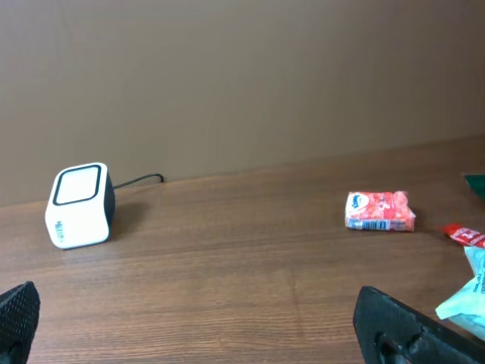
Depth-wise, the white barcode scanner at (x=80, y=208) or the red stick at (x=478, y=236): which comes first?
red stick

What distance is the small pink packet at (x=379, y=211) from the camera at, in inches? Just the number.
15.4

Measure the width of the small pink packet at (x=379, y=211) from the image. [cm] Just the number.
4.8

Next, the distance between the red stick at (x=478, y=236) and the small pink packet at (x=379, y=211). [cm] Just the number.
9.5

